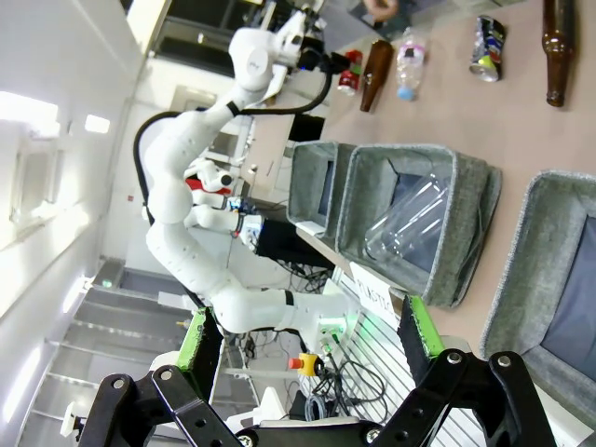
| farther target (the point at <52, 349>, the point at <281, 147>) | the point at <52, 349> |
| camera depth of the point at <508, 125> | 0.43 m |
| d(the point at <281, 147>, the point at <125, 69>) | 3.88 m |
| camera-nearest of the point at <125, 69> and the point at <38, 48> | the point at <38, 48> |
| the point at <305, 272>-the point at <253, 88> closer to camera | the point at <253, 88> |
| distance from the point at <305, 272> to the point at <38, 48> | 2.78 m |
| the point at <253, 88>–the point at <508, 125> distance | 0.62 m |
